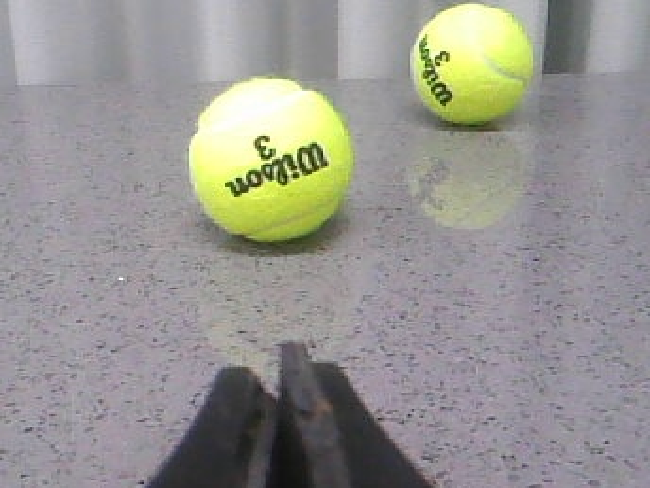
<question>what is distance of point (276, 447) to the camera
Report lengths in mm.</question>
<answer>114</answer>
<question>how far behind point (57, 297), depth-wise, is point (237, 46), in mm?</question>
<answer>305</answer>
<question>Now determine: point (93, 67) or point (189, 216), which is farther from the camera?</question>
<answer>point (93, 67)</answer>
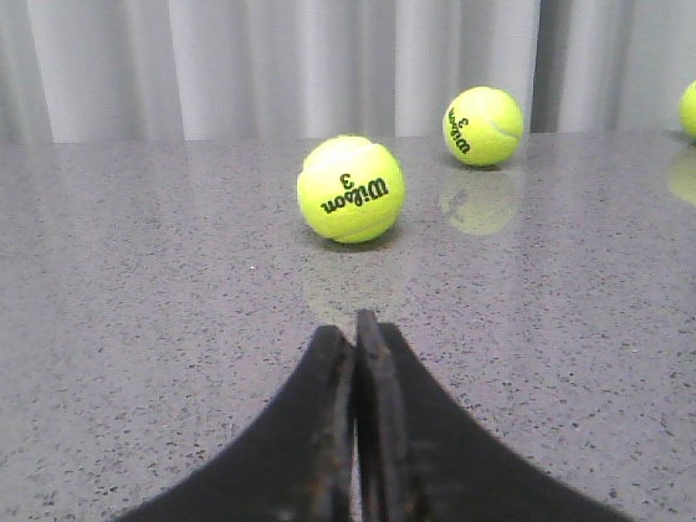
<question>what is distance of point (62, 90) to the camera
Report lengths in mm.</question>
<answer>635</answer>
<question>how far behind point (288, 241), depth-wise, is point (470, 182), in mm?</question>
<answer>102</answer>
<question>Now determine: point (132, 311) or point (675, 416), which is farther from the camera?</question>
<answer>point (132, 311)</answer>
